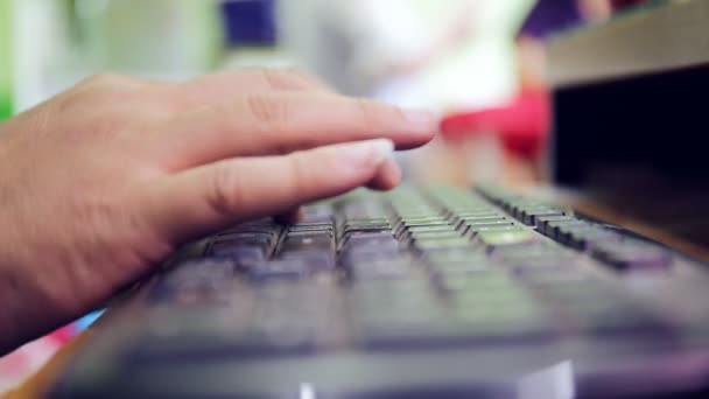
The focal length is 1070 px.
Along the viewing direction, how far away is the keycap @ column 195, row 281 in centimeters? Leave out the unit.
19.6
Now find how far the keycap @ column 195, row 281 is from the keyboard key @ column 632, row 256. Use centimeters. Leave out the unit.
8.1
